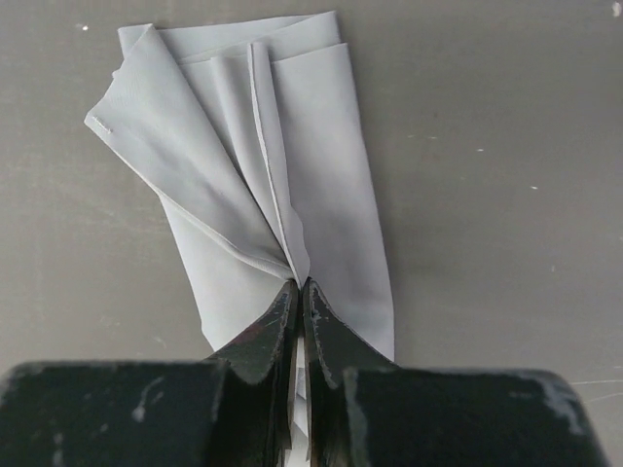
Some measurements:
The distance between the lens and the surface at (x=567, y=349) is 18.0 centimeters.
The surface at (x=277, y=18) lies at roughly 13.2 centimeters from the camera.
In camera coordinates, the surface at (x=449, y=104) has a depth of 14.1 centimeters.
